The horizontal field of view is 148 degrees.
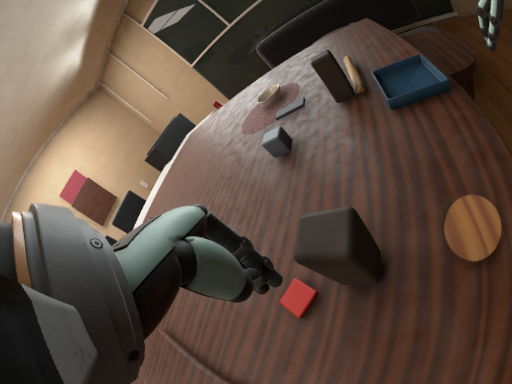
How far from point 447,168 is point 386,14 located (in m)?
2.239

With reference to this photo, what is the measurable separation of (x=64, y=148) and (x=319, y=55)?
4793 mm

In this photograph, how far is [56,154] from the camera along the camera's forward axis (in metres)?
2.538

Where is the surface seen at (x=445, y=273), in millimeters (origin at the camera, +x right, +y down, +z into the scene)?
(230, 99, 146)

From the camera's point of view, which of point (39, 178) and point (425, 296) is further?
point (39, 178)

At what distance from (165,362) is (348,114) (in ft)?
2.603

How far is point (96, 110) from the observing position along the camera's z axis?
3307 millimetres

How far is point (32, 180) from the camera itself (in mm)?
2067

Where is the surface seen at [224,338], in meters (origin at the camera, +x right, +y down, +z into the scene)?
(-0.063, 0.294, 0.318)

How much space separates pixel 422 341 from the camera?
0.401ft

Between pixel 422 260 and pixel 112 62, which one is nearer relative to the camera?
pixel 422 260

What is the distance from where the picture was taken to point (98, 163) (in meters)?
3.276

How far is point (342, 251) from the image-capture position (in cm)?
13.8

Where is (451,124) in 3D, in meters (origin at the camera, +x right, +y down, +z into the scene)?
(0.346, -0.119, 0.213)

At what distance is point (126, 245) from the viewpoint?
5.6 centimetres

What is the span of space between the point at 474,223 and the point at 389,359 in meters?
0.197

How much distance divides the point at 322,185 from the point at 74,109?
5261mm

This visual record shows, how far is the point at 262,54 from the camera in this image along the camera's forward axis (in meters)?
1.951

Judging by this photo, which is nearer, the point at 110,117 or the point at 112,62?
the point at 112,62

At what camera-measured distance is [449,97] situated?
0.227 meters

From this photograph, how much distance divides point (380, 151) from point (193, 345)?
0.581m

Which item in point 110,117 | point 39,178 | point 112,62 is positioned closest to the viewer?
point 39,178

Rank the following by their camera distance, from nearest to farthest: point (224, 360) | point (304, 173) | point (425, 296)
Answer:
point (425, 296)
point (224, 360)
point (304, 173)
